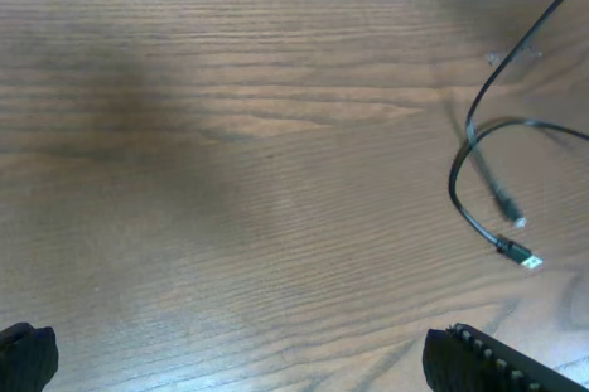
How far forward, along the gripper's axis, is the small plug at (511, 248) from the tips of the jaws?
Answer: About 234 mm, forward only.
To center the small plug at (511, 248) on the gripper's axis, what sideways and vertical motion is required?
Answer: You'd move 235 mm to the right and 122 mm down.
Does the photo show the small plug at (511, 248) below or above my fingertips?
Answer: The small plug at (511, 248) appears above the fingertips in the photo.
